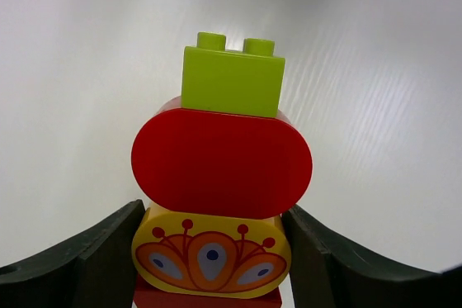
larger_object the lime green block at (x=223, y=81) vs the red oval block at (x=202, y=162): the red oval block
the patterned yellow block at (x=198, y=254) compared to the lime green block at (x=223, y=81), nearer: the lime green block
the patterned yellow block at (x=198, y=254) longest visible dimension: 60 mm
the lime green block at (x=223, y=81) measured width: 19 mm
